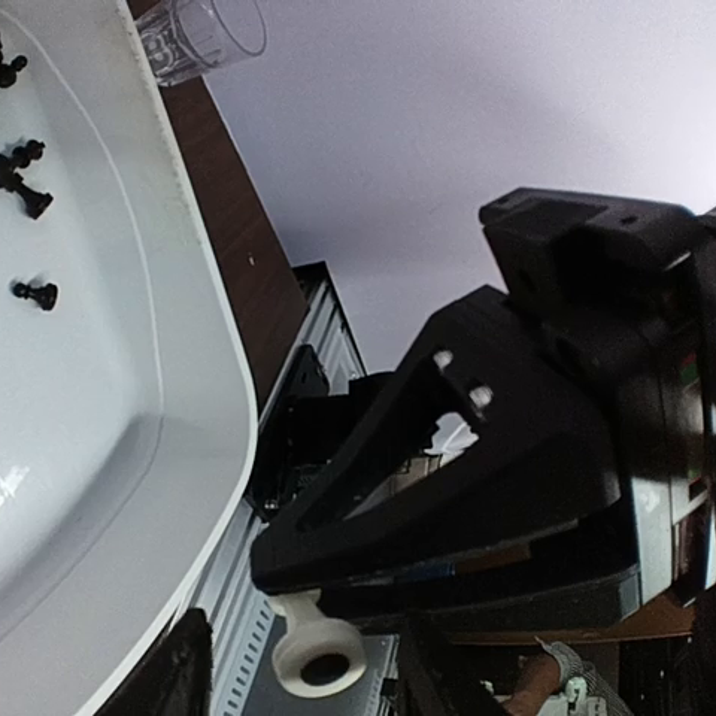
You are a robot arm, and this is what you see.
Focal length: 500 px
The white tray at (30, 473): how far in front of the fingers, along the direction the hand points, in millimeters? 130
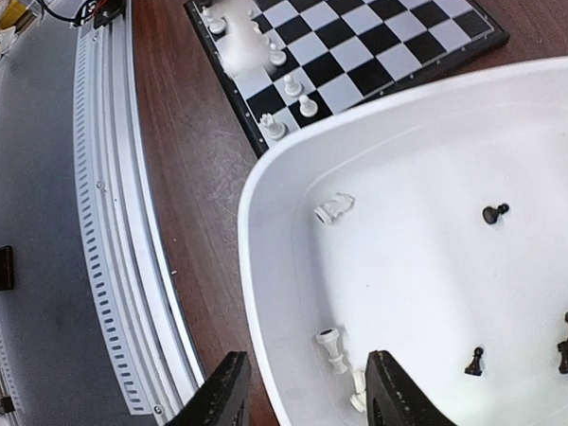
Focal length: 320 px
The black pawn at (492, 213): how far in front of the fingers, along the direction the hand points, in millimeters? 144
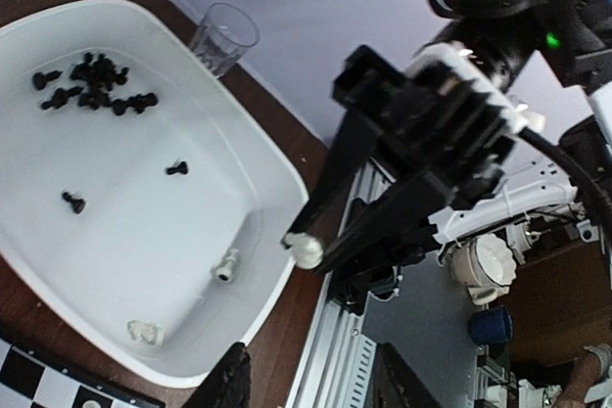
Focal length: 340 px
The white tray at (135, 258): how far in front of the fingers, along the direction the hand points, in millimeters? 178
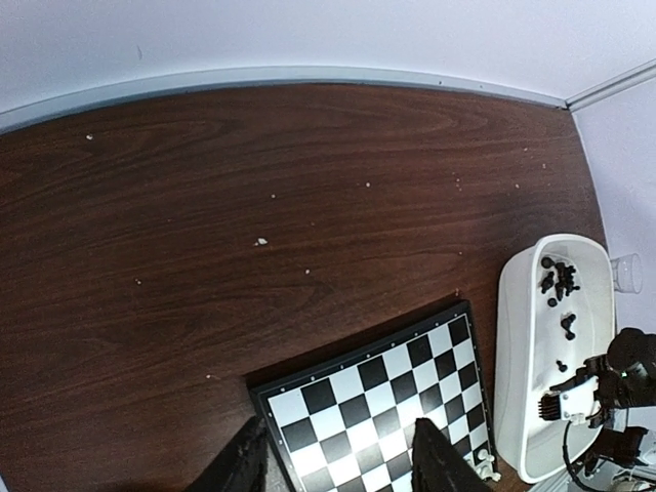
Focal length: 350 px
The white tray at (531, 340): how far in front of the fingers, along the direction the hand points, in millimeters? 228
